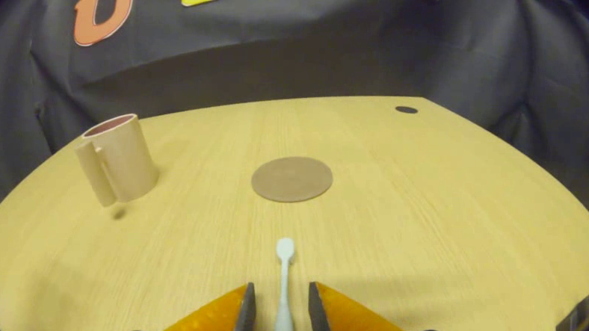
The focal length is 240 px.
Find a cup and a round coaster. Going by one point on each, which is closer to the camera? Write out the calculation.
Cup: pixel (119, 166), depth ≈ 22.4 cm
Round coaster: pixel (294, 178), depth ≈ 28.4 cm
Comparison: 22.4 < 28.4
Closer to the camera: cup
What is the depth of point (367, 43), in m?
0.503
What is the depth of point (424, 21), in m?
0.421
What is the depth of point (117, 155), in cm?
21.7
